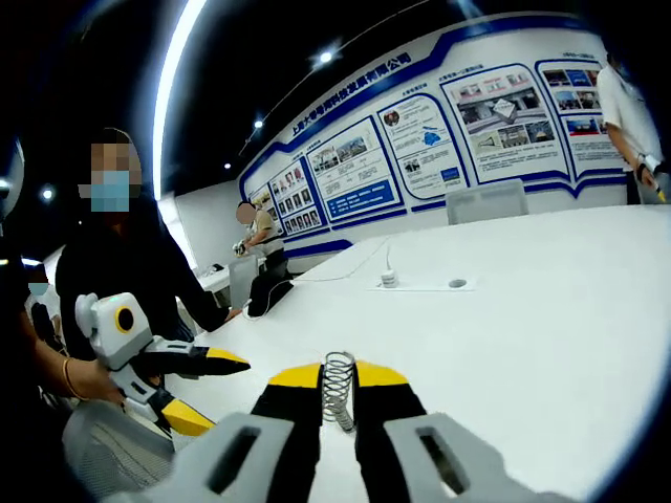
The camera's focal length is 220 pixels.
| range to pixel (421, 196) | 2.11 m |
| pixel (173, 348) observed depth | 0.17 m |
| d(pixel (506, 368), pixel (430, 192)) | 2.13 m |
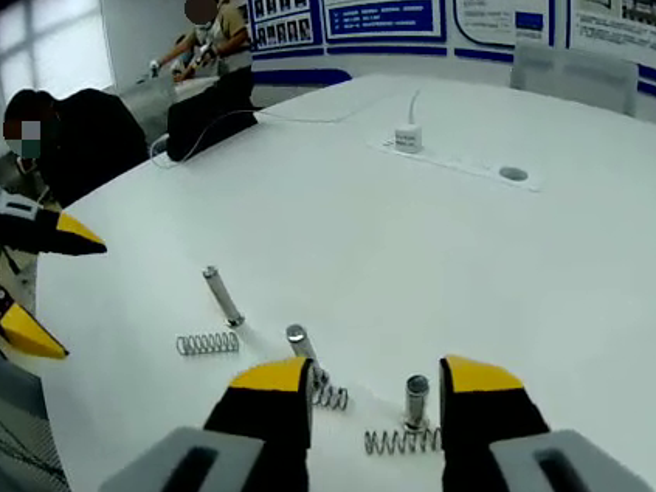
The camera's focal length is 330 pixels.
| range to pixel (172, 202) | 0.47 m |
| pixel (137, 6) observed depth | 2.92 m |
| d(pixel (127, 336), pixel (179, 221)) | 0.20 m |
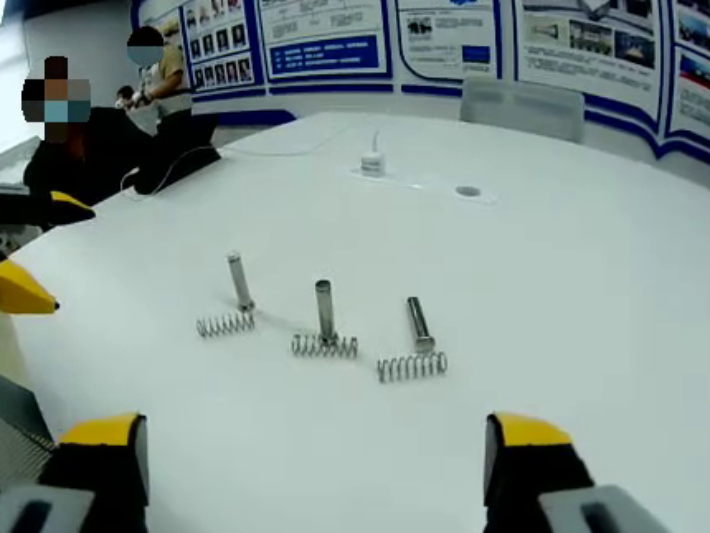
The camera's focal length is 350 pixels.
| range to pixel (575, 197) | 0.51 m |
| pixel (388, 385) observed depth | 0.24 m |
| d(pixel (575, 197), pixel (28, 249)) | 1.04 m |
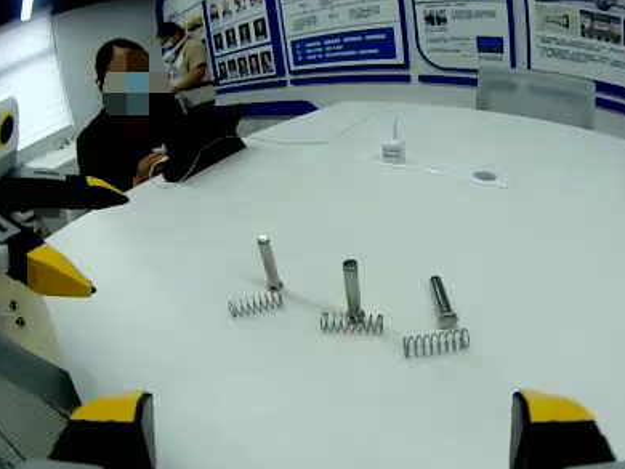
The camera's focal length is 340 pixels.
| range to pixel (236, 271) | 0.37 m |
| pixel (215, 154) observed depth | 0.78 m |
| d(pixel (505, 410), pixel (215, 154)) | 0.77 m |
